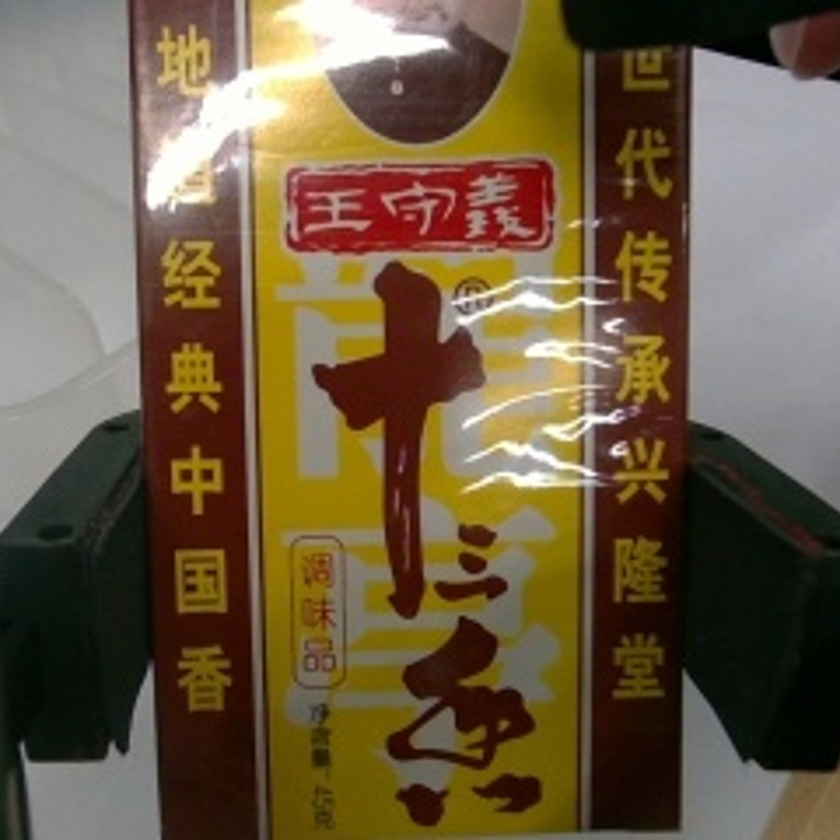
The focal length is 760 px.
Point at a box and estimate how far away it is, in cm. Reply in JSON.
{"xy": [414, 169], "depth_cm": 7.3}
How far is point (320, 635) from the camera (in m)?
0.08
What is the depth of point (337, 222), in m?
0.07
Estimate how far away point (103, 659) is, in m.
0.07
